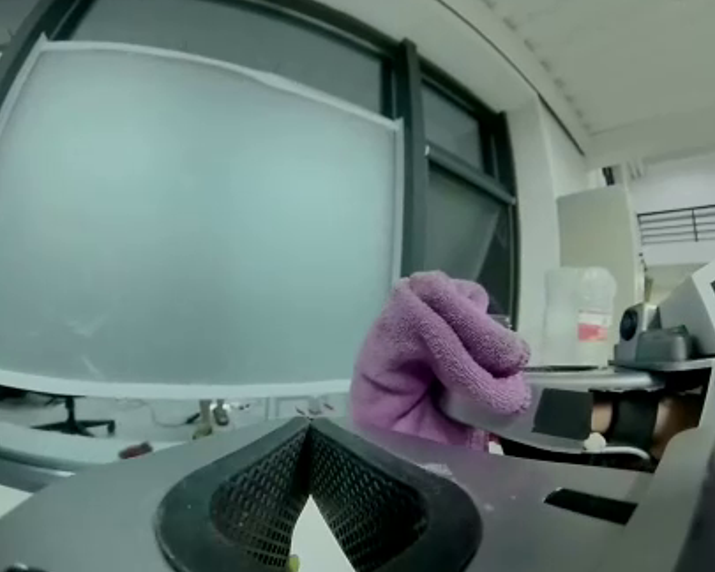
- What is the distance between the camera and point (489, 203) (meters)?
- 1.623 m.
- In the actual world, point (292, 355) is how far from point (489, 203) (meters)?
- 1.492 m.
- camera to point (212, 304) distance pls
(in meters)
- 0.768 m.
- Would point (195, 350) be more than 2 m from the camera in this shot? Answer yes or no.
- No.
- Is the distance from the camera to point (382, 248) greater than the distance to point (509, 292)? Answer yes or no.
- No.
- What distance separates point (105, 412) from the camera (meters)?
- 1.279 m.
